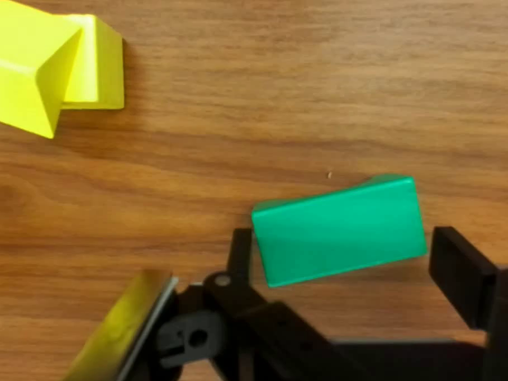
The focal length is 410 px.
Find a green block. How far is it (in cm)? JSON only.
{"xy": [342, 235], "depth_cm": 15.5}
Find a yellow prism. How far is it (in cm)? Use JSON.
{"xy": [12, 67], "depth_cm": 13.2}
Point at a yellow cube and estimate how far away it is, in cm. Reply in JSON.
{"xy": [107, 67], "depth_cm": 16.2}
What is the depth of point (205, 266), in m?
0.186
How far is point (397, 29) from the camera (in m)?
0.176
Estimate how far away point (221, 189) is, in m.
0.183
